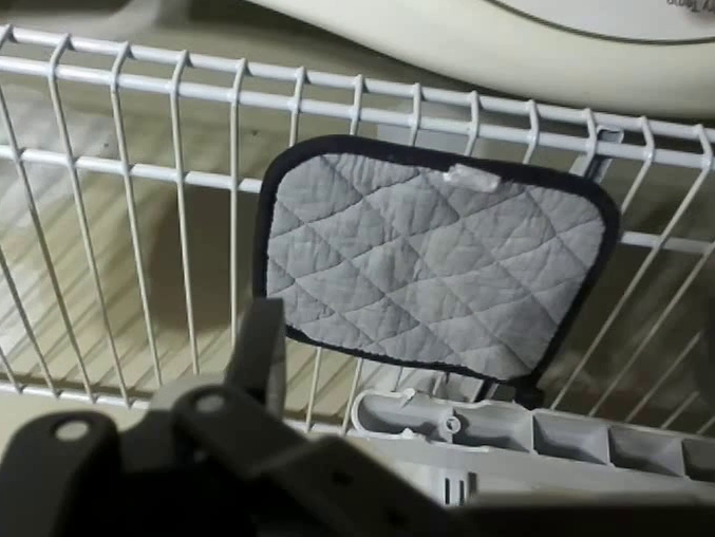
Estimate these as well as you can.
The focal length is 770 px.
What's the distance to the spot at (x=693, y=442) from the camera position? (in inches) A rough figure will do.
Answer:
The camera is 20 inches from the spot at (x=693, y=442).
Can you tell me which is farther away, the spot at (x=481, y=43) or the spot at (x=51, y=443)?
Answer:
My answer is the spot at (x=481, y=43).
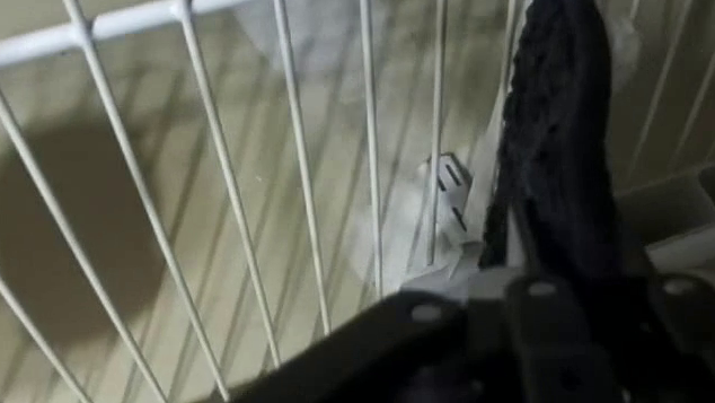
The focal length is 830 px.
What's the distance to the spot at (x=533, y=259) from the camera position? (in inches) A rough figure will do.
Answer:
The camera is 6 inches from the spot at (x=533, y=259).
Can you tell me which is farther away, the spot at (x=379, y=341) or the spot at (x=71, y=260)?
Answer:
My answer is the spot at (x=71, y=260).
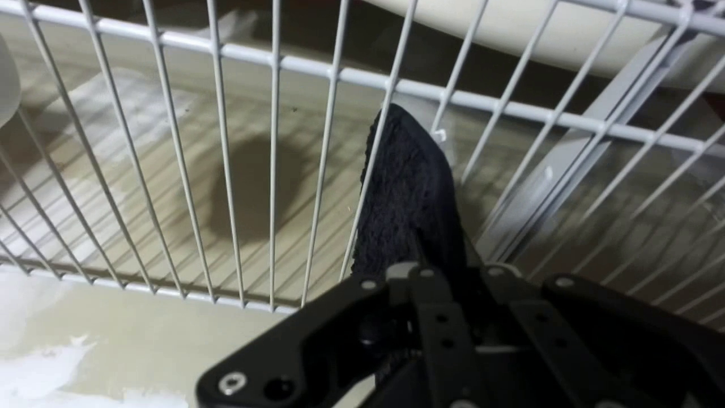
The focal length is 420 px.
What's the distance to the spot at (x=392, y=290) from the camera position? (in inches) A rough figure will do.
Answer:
The camera is 5 inches from the spot at (x=392, y=290).
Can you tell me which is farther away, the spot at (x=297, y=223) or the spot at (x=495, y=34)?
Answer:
My answer is the spot at (x=297, y=223).
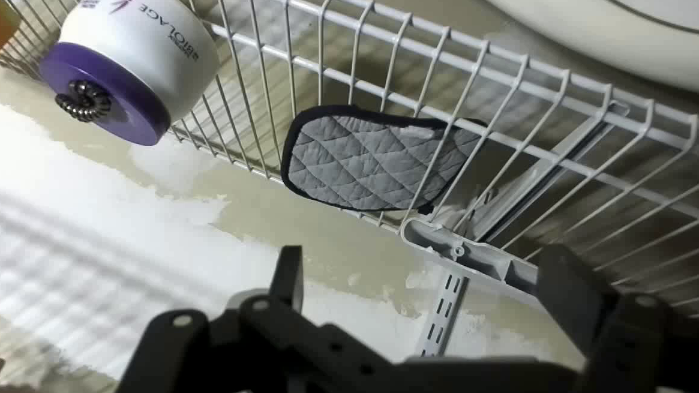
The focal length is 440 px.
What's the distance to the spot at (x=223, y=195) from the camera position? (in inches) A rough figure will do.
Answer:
The camera is 22 inches from the spot at (x=223, y=195).
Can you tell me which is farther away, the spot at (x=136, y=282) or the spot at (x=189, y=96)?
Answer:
My answer is the spot at (x=136, y=282).
